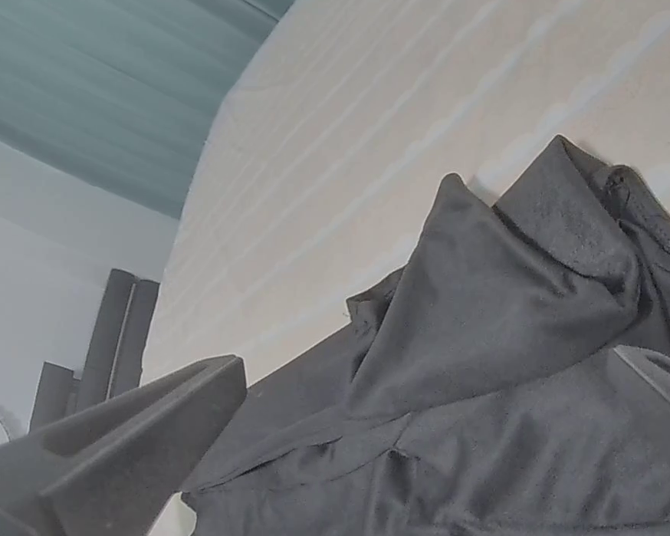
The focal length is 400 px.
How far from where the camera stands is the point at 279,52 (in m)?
0.969

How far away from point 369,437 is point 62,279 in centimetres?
251.1

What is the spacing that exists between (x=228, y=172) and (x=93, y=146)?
169.4cm

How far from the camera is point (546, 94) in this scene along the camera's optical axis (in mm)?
216

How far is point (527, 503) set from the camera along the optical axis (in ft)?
0.555

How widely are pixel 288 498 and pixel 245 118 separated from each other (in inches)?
34.87

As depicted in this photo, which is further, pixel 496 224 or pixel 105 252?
pixel 105 252

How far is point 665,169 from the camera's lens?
0.145 m

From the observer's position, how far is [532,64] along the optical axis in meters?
0.230

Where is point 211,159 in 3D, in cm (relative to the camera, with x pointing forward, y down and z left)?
(121.0, -31.9, 39.4)

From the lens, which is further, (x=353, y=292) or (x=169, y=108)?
(x=169, y=108)

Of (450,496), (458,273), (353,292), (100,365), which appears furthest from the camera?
(100,365)

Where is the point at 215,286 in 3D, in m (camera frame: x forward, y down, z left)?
(0.699, 0.036, 0.206)

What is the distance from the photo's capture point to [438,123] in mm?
305

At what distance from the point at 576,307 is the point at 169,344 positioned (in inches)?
33.94

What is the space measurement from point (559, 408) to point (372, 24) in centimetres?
52.4

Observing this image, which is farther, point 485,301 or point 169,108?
point 169,108

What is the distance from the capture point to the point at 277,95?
30.91 inches

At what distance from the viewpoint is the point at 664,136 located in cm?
14.6

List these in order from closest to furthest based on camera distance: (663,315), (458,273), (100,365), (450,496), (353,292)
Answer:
(663,315)
(450,496)
(458,273)
(353,292)
(100,365)

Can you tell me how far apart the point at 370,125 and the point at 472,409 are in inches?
11.93

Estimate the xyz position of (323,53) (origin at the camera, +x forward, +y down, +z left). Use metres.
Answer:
(0.634, -0.369, 0.032)

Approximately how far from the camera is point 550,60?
0.217 m
